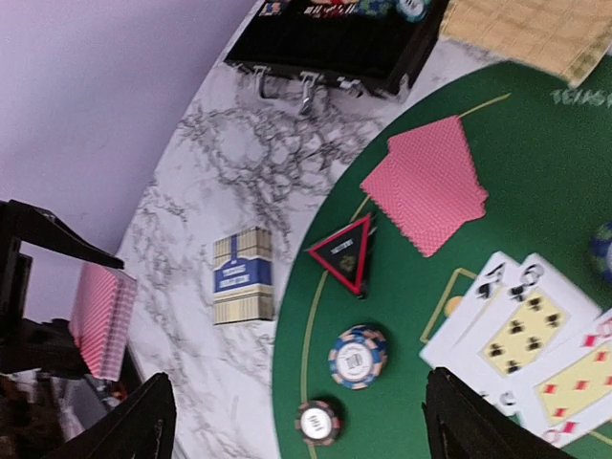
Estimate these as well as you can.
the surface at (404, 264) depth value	23.3 centimetres
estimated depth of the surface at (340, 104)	31.6 centimetres
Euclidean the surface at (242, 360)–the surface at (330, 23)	39.0 centimetres
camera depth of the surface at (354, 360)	21.8 centimetres
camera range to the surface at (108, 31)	41.5 centimetres
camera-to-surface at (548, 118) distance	18.5 centimetres
